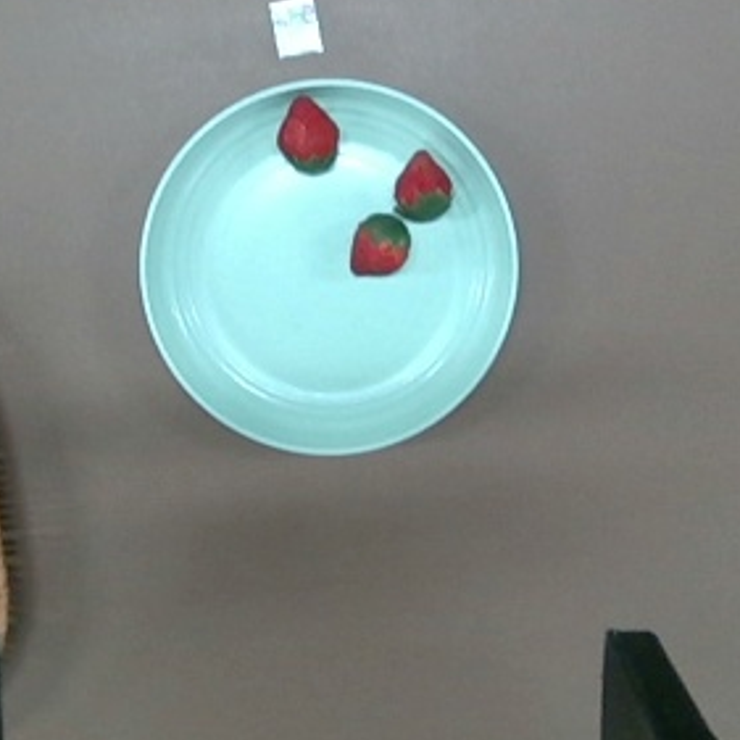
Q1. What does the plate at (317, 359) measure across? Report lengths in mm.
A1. 197

